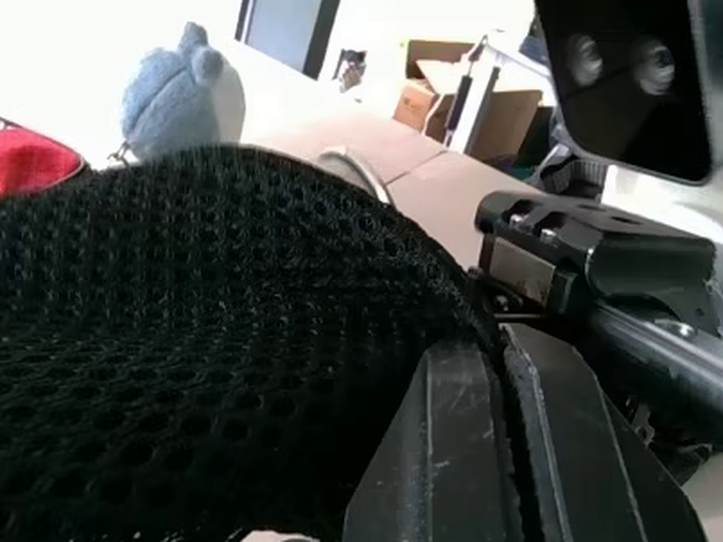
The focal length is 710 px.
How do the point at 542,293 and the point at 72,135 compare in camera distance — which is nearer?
the point at 542,293

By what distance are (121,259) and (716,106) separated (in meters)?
0.094

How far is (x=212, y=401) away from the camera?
3.49 inches

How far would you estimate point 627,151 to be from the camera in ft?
0.365

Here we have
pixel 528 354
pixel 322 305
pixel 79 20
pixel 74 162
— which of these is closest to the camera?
pixel 528 354

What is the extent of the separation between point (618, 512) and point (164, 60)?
359 millimetres

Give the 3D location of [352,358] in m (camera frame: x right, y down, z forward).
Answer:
(-0.001, 0.012, 0.096)

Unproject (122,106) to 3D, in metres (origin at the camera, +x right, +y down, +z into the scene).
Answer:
(-0.125, -0.086, 0.391)

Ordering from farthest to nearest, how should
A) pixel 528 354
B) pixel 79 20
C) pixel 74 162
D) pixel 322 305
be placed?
1. pixel 79 20
2. pixel 74 162
3. pixel 322 305
4. pixel 528 354

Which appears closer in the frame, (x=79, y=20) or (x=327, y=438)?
(x=327, y=438)

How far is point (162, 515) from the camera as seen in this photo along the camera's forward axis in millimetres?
76

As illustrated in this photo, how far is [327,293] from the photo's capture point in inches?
4.23

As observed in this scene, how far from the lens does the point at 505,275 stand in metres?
0.124

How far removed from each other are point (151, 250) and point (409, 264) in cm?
4.3

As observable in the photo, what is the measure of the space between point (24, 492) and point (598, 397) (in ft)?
0.193

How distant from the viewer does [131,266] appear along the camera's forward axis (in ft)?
0.378

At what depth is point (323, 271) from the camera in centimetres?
11.1

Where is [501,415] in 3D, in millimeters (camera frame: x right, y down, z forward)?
(14, 15, 70)

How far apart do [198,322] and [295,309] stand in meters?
0.014

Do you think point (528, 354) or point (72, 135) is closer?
point (528, 354)

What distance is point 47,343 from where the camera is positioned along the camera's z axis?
0.338 ft

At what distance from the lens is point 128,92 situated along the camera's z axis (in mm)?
386

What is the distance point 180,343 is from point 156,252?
0.021 m
